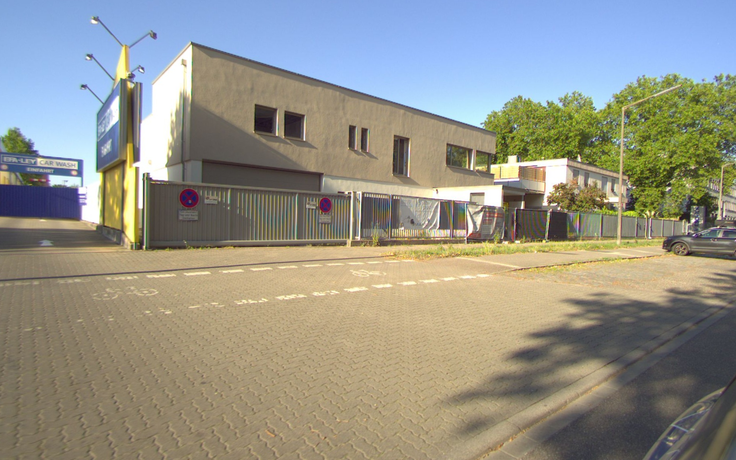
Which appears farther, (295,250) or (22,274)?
(295,250)

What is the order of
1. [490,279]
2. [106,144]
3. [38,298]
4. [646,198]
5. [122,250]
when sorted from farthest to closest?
[646,198] → [106,144] → [122,250] → [490,279] → [38,298]

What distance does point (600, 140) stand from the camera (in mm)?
54027

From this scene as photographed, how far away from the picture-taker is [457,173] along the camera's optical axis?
90.0ft

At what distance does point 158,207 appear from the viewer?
38.3ft

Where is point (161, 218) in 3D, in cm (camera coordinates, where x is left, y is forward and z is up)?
(609, 1170, 33)

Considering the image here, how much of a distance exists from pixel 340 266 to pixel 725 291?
924 cm

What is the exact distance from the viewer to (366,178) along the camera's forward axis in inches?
877

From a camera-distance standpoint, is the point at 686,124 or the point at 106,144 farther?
the point at 686,124

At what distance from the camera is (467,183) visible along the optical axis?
28188 millimetres

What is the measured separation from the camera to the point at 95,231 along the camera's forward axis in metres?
16.5

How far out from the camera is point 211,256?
10.4 meters

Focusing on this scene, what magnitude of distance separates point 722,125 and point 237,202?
5381 centimetres

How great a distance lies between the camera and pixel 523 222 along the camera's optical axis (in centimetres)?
2365

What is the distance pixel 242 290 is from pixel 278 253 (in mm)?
4900

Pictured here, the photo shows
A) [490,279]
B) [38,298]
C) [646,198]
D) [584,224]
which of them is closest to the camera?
[38,298]

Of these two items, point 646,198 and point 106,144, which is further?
point 646,198

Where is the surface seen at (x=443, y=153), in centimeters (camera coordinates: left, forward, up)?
(-499, 2638, 483)

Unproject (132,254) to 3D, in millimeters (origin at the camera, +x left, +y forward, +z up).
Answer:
(5974, 10070, -601)

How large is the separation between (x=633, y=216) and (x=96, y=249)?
40.2 m

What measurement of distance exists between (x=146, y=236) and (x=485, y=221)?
1589 cm

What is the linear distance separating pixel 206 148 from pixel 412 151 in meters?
12.4

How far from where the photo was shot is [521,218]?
23.5m
